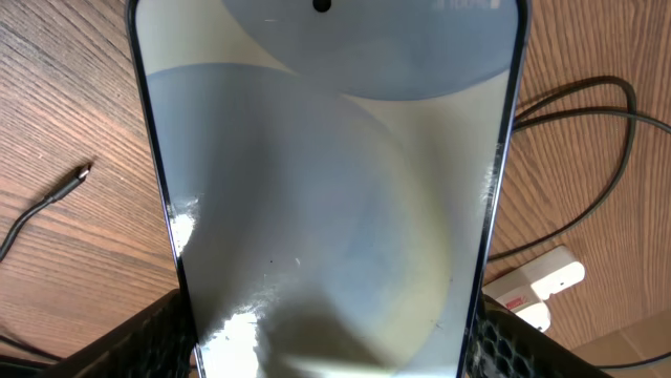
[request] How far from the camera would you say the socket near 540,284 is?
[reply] approximately 0.380 m
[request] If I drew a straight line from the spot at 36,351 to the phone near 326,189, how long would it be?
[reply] approximately 0.403 m
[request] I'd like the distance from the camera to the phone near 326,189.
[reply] approximately 0.073 m
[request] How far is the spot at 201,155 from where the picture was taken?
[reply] approximately 0.072 m
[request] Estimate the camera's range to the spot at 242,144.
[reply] approximately 0.071 m
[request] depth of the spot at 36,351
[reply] approximately 0.318 m
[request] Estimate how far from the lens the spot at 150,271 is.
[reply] approximately 0.279 m
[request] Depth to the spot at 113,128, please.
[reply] approximately 0.196 m
